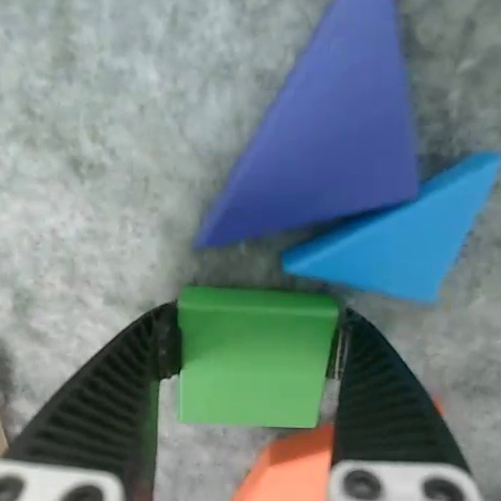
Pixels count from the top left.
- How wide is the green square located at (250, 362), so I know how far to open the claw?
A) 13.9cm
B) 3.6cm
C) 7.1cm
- B
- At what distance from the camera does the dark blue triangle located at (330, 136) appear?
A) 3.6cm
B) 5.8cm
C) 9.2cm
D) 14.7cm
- C
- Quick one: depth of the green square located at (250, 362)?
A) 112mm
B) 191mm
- A
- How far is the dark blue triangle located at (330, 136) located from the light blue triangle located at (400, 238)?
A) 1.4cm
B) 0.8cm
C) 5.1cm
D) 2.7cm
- D
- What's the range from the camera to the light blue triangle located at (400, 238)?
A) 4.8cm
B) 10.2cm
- B
